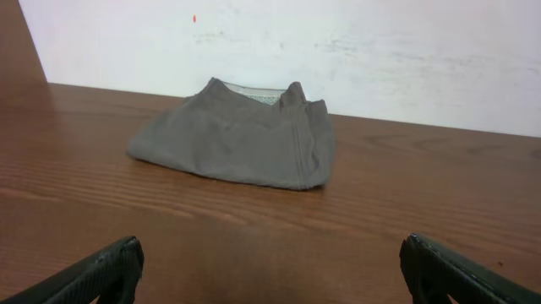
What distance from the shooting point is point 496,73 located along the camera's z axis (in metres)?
0.530

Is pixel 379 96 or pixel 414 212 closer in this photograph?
pixel 414 212

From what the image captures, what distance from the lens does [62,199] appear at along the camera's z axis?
32.9cm

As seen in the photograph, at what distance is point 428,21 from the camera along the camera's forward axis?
0.493 metres

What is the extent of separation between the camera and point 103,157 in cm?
40.7

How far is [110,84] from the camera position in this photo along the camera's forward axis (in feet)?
2.015

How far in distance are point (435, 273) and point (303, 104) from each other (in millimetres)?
433

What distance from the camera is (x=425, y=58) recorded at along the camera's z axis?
527 mm

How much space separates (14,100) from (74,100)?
0.104m

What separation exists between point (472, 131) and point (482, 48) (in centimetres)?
17.9

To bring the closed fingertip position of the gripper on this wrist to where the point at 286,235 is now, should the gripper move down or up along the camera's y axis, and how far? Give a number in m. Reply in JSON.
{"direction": "down", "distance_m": 0.060}

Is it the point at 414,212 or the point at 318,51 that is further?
the point at 318,51

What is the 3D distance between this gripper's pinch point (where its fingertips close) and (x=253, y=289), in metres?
0.186

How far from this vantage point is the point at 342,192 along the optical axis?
385 millimetres

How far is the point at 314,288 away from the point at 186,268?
0.125 metres

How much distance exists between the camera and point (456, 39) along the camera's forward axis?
0.504m

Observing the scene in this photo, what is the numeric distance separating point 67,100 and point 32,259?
411mm

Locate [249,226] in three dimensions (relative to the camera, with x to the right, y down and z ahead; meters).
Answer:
(-0.027, 0.086, 0.319)

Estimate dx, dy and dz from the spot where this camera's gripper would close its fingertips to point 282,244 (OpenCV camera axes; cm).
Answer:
(1.2, 6.7, 20.7)

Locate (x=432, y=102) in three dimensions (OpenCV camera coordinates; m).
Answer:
(0.335, -0.105, 0.571)

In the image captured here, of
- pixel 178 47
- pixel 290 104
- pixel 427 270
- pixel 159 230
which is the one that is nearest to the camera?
pixel 427 270

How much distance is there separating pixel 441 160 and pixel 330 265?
32.8 centimetres

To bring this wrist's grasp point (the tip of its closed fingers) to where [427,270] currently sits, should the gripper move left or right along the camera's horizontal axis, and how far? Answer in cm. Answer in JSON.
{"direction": "right", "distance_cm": 4.7}

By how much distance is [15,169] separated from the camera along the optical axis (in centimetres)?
36.7

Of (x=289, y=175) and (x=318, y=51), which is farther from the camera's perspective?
(x=318, y=51)

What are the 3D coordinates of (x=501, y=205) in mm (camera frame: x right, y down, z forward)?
(330, 76, 391)

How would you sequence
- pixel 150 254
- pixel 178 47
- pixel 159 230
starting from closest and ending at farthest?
pixel 150 254, pixel 159 230, pixel 178 47
